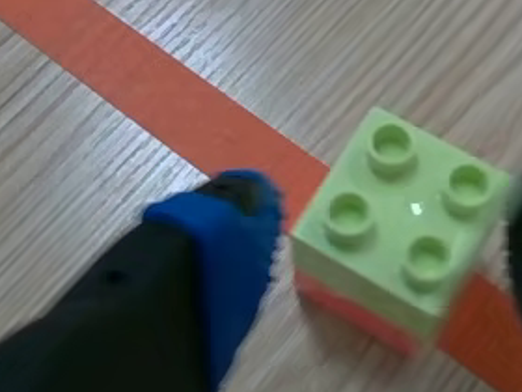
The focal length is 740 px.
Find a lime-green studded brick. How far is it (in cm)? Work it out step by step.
Pixel: (401, 217)
Edge pixels: (352, 306), (441, 138)
Apparent size = √((441 − 352)² + (306 − 138)²) = 190 px
Physical size ≈ 3.8 cm
Depth = focal length × physical size ÷ apparent size = 740 × 3.8 ÷ 190 = 14.8 cm
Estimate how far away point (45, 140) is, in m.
0.180
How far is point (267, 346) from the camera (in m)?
0.162
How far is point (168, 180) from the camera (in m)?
0.177
